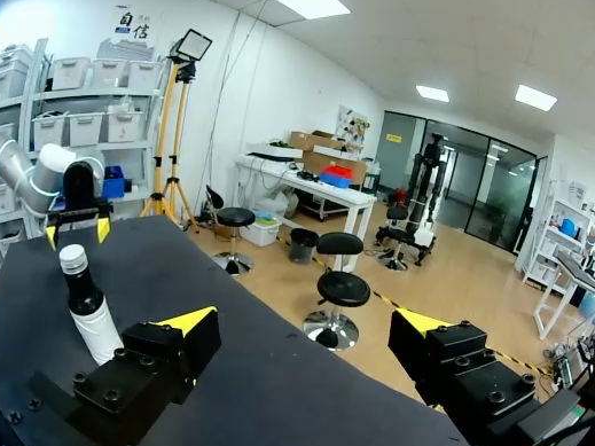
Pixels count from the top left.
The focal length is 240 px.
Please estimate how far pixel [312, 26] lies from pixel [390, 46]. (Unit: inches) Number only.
38.6
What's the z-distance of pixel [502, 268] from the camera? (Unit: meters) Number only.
2.815
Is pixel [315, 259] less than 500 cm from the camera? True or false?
true
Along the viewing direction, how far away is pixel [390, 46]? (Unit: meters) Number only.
2.233
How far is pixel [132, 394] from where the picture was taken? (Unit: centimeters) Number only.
4.1
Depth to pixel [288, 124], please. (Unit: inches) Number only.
123.9
